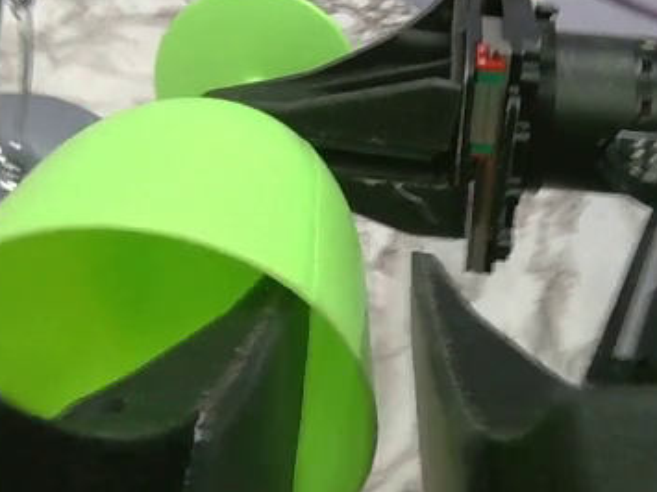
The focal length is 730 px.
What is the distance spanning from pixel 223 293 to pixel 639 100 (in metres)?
0.14

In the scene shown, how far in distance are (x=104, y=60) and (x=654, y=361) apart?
17.82 inches

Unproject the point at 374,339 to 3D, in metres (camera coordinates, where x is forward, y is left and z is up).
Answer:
(0.471, -0.030, -0.059)

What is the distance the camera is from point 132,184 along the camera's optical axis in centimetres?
12.6

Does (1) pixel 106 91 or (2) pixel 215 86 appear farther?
(1) pixel 106 91

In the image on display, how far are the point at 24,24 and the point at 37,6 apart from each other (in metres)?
0.18

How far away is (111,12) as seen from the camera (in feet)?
1.93

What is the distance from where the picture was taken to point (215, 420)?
7.1cm

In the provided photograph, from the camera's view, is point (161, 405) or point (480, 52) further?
point (480, 52)

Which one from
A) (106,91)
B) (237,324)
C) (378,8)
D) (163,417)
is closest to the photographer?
(163,417)

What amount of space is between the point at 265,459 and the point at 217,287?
0.313 ft

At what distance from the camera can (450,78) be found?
0.693 feet

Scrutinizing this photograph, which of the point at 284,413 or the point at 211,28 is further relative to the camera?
the point at 211,28

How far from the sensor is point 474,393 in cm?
7.9

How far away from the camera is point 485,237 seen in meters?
0.23

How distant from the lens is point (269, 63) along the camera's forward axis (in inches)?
10.06

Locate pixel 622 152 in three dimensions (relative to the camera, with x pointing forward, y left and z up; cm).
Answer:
(22.6, -9.5, 3.0)

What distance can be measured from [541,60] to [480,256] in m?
0.07

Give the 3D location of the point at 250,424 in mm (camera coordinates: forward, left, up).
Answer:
(85, 9, -20)

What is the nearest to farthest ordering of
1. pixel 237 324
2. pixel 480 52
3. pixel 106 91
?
pixel 237 324, pixel 480 52, pixel 106 91

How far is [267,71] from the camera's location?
10.11 inches

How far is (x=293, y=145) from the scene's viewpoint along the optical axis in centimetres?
16.0

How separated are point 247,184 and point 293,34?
0.434ft
